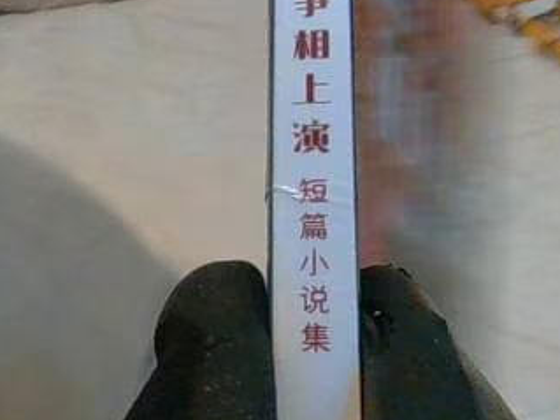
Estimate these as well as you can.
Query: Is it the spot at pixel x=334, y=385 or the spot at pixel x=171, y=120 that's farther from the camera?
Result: The spot at pixel x=171, y=120
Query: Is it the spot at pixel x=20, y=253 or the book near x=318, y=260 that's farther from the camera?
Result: The spot at pixel x=20, y=253
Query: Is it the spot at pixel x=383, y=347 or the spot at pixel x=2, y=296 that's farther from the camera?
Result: The spot at pixel x=2, y=296
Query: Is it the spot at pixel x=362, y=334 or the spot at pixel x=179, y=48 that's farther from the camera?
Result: The spot at pixel x=179, y=48
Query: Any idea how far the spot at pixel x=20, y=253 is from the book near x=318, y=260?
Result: 24.1 centimeters
